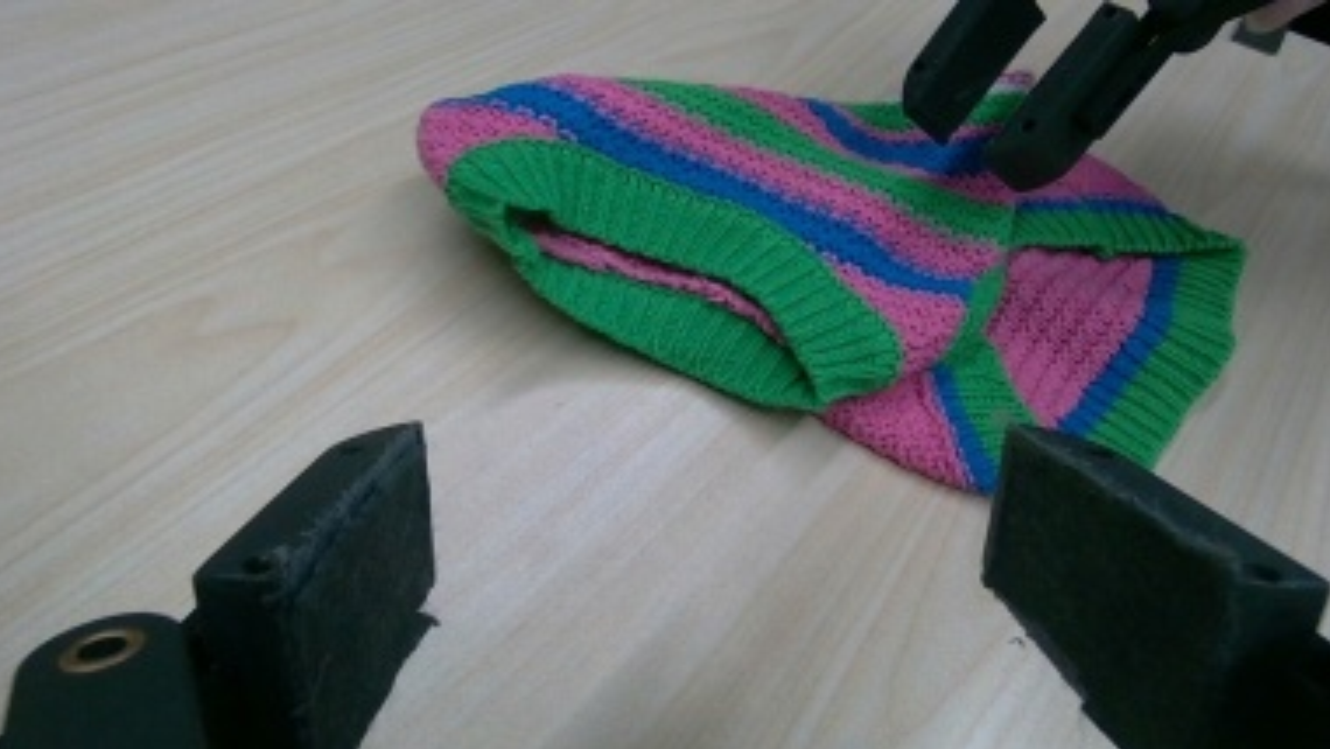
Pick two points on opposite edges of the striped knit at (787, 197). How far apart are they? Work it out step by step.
Actual size ≈ 20.4 cm
Edges: (516, 85), (1217, 377)
Size in pixels = √((1217 − 516)² + (377 − 85)²) = 759 px
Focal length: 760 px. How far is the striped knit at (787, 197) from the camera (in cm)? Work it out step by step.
Depth = focal length × actual size ÷ size in pixels = 760 × 20.4 ÷ 759 = 20.4 cm
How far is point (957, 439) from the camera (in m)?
0.184
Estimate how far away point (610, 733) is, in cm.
14.0
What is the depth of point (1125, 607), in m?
0.074
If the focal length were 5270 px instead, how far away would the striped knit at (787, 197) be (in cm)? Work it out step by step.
Depth = focal length × actual size ÷ size in pixels = 5270 × 20.4 ÷ 759 = 141.6 cm
